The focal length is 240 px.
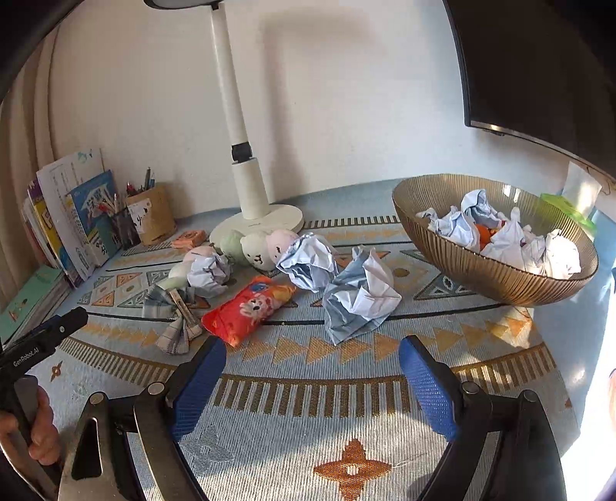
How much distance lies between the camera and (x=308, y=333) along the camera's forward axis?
0.20 metres

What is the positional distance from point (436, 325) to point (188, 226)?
50.1 centimetres

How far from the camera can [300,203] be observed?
0.44m

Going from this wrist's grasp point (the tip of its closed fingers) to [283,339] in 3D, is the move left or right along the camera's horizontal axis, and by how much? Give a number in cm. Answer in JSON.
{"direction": "left", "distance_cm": 2.5}

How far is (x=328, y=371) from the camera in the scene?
0.17 m

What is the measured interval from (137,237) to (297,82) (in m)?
0.50

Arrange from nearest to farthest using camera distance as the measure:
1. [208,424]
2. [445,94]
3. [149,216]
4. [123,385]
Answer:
[208,424] → [123,385] → [445,94] → [149,216]

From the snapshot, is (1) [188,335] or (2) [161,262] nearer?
(1) [188,335]

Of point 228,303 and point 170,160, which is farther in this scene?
point 170,160

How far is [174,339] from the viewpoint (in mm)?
198

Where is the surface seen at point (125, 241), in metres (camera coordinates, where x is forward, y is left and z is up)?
(0.454, 0.459, 0.080)

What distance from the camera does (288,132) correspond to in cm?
37.3

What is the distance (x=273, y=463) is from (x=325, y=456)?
3.4 centimetres

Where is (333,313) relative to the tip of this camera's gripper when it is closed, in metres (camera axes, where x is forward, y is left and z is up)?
(0.057, -0.017, 0.005)

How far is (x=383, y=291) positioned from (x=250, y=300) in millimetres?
115

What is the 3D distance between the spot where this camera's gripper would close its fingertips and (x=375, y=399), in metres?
0.07

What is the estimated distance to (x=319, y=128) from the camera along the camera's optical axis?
14.33 inches

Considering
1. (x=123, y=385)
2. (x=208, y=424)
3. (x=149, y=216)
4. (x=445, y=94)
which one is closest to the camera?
(x=208, y=424)

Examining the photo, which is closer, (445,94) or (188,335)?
(188,335)

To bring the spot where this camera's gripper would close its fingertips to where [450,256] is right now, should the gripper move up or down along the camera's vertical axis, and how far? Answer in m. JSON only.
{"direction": "up", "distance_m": 0.050}

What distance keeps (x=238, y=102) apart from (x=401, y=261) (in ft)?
1.10

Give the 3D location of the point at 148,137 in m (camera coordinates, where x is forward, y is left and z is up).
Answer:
(0.375, 0.365, 0.307)

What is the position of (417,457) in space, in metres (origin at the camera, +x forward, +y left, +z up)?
(0.102, -0.066, -0.112)

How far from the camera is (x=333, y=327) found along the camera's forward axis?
0.599ft

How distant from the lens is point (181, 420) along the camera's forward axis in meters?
0.06

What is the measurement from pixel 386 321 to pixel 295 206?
1.014 ft

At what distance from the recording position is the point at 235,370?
0.18 m
